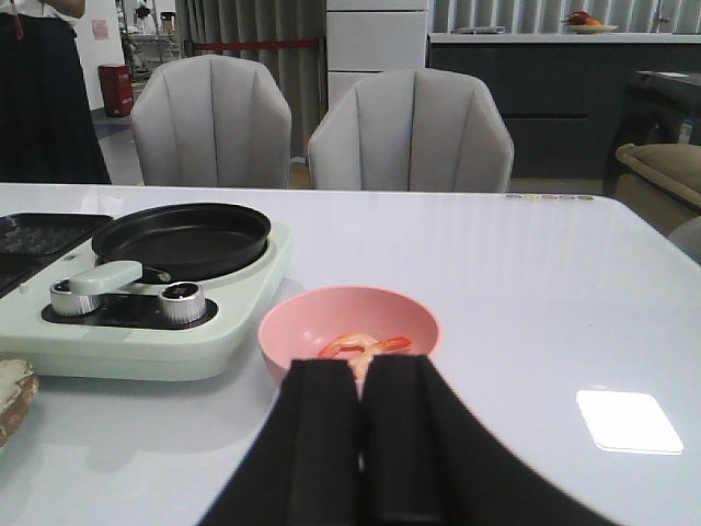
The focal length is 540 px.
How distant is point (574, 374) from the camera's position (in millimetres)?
443

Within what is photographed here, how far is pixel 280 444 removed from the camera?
0.273 feet

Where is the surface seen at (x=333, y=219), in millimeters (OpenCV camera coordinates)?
(-21, -45, 784)

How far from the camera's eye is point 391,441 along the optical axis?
3.46 inches

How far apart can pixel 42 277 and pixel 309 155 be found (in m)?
0.87

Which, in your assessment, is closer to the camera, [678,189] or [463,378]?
[463,378]

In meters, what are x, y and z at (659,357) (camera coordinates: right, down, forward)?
(0.267, 0.092, 0.465)

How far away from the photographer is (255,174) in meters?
1.80

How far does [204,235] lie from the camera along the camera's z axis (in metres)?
0.57

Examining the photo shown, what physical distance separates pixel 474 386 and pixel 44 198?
30.01 inches

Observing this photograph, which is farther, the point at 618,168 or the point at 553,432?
the point at 618,168

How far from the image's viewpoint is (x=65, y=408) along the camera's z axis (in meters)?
0.40

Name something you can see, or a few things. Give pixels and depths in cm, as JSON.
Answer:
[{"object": "shrimp", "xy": [365, 343], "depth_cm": 44.0}, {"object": "pink bowl", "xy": [318, 310], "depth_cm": 44.3}, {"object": "frying pan", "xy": [181, 235], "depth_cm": 57.2}]

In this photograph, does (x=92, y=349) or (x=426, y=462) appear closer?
(x=426, y=462)

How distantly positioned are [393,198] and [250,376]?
50.2 centimetres

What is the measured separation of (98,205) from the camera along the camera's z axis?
844 mm

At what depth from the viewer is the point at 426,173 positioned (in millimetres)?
1338

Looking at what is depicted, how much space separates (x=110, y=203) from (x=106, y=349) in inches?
21.11
